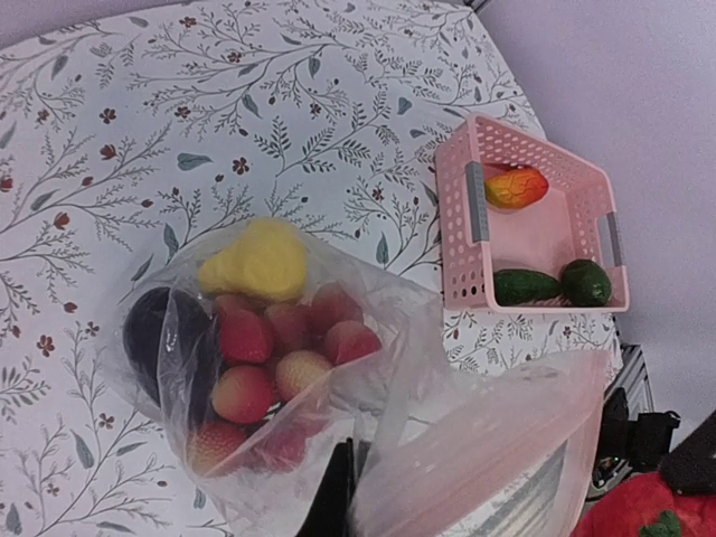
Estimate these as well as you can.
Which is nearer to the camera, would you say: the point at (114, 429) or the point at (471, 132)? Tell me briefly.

Looks like the point at (114, 429).

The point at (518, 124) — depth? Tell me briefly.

Roughly 20.9 inches.

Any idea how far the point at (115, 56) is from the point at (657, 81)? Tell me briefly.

~27.7 inches

